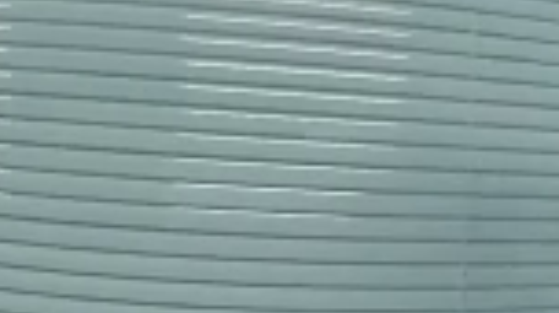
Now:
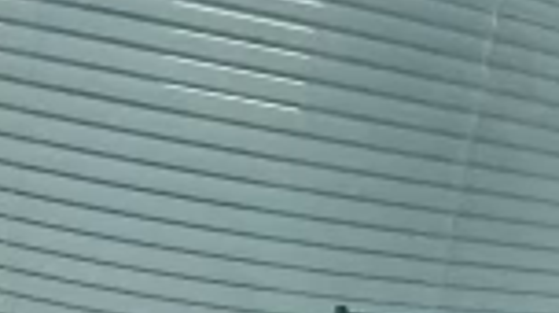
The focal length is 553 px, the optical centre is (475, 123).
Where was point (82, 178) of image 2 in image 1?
[114, 295]
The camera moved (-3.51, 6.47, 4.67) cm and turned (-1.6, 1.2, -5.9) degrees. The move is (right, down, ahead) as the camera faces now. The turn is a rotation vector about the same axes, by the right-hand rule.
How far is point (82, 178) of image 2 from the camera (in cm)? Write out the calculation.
In image 1: (114, 295)
Lens distortion: too large to triangulate
Depth by eye ≈ 39.1 cm
